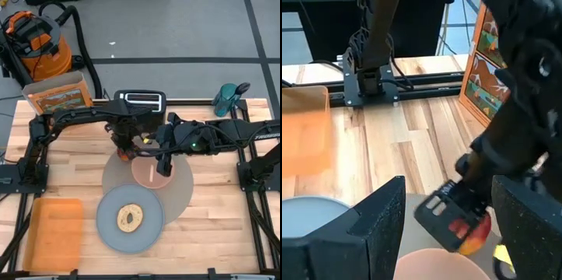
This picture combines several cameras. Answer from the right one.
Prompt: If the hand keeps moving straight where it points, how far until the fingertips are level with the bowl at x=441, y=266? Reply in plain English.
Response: About 6.7 inches.

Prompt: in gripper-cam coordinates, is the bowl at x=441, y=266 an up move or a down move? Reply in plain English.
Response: Down, in its own frame.

